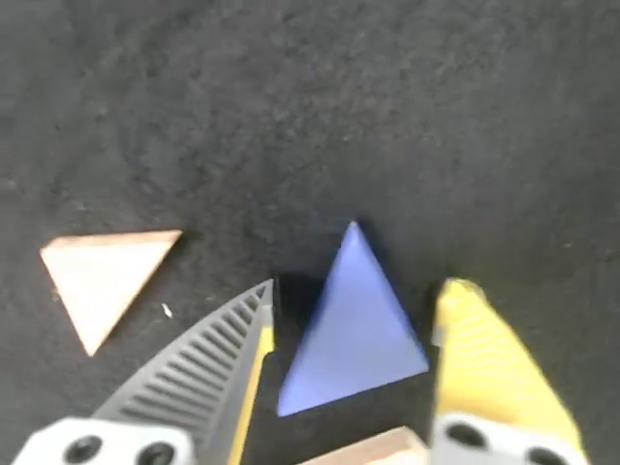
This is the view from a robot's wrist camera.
Estimate depth: the surface at (518, 292). Use a full sentence.
The distance between the camera and the surface at (518, 292) comes out to 11 centimetres.
Guess how far the surface at (156, 79) is from the lens. Use a full sentence.
From where the picture was taken, the surface at (156, 79) is about 9 centimetres away.
So how far is the surface at (90, 232) from the surface at (515, 149)? Use a full sentence.
The surface at (90, 232) and the surface at (515, 149) are 10 centimetres apart.
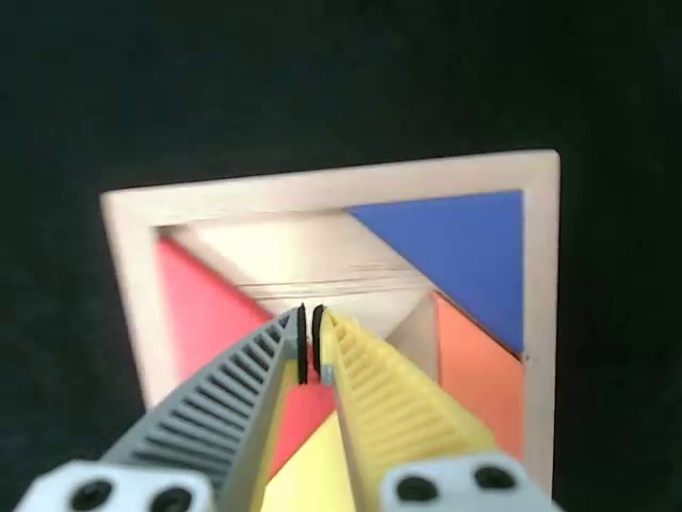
Estimate depth: the surface at (348, 249). Use a full sentence.
The distance between the camera and the surface at (348, 249) comes out to 14 centimetres.
Guess how far the surface at (83, 159) is from the lens. Use a full sentence.
From where the picture was taken, the surface at (83, 159) is about 13 centimetres away.
So how far is the surface at (83, 159) from the surface at (617, 339)? Use a full sentence.
The surface at (83, 159) and the surface at (617, 339) are 17 centimetres apart.
